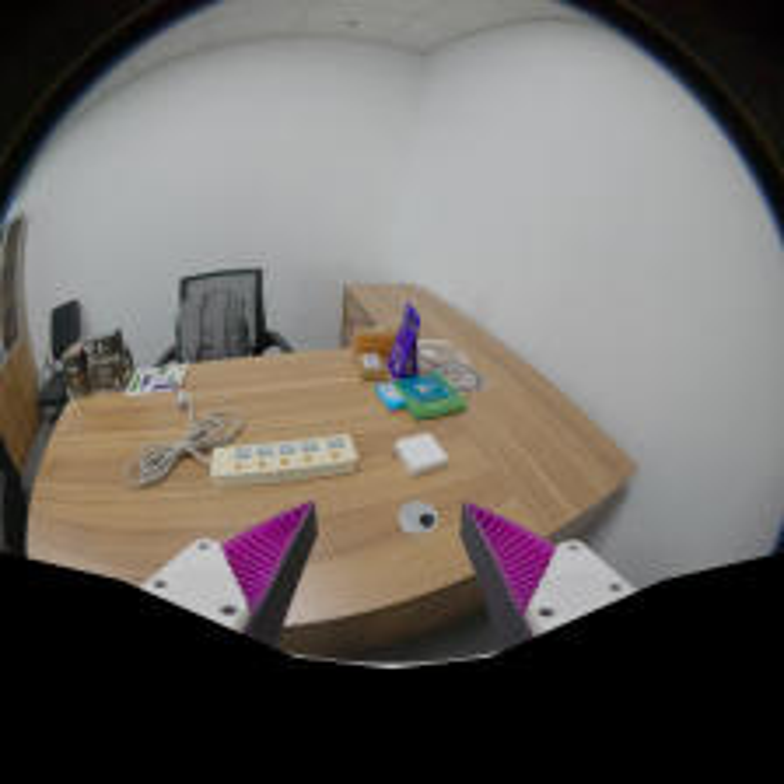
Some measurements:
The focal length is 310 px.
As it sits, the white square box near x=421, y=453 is 2.5 cm tall.
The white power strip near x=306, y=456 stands 3.5 cm high.
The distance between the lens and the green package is 73.1 cm.
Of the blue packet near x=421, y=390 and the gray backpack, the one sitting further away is the gray backpack.
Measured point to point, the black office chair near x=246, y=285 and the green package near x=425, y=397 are 99.8 cm apart.
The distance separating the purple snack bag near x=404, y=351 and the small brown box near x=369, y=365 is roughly 10.0 cm.
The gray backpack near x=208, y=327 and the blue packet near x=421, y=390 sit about 91.3 cm from each other.
